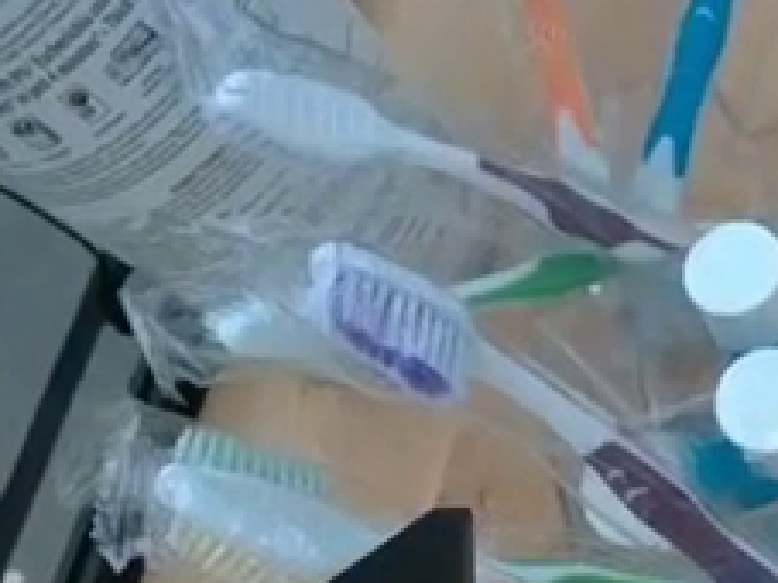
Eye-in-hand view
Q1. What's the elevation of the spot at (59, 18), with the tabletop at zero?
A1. 171 mm

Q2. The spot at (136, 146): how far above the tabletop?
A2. 135 mm

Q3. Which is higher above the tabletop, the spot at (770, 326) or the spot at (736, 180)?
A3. The spot at (770, 326)

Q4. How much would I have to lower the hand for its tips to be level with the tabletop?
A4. 195 mm

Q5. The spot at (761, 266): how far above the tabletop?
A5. 94 mm

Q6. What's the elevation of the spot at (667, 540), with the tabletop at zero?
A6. 94 mm

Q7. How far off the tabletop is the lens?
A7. 298 mm

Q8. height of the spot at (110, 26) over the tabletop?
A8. 162 mm

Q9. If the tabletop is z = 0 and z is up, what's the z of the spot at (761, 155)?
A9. 0 mm

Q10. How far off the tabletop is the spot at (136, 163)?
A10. 131 mm

